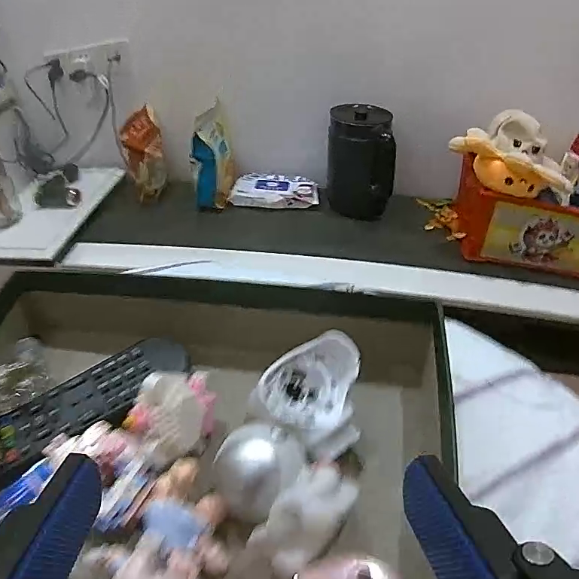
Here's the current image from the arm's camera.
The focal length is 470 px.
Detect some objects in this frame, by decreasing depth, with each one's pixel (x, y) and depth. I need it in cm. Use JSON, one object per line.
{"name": "blue snack bag", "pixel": [213, 166], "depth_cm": 92.9}
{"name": "black pitcher", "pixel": [362, 144], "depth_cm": 82.1}
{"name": "silver metal ball", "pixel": [255, 461], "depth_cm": 19.8}

